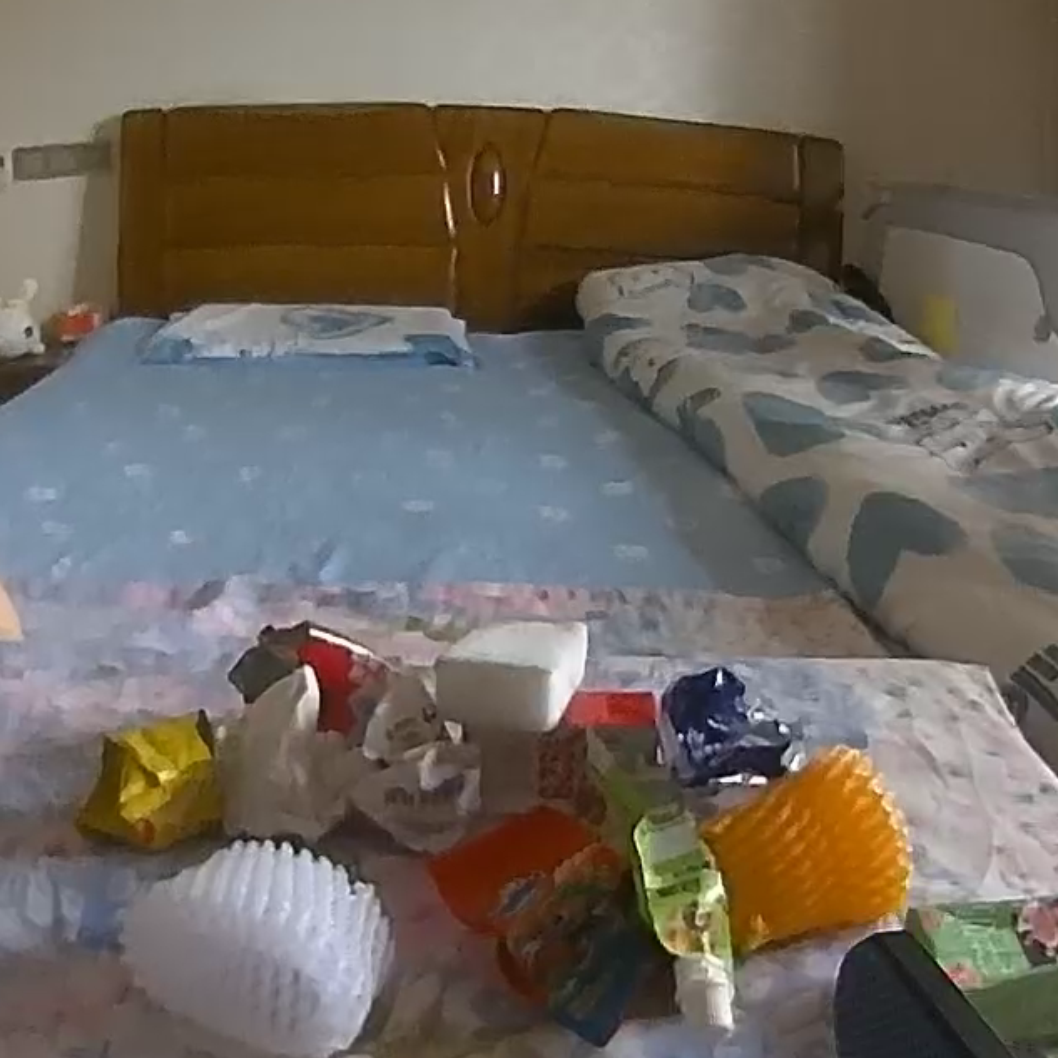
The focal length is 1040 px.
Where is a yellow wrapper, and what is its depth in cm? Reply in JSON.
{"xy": [159, 774], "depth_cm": 39.5}
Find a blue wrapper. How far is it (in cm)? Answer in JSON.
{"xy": [716, 736], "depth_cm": 37.4}
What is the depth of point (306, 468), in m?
1.274
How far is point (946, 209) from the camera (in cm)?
179.6
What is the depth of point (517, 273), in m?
2.329
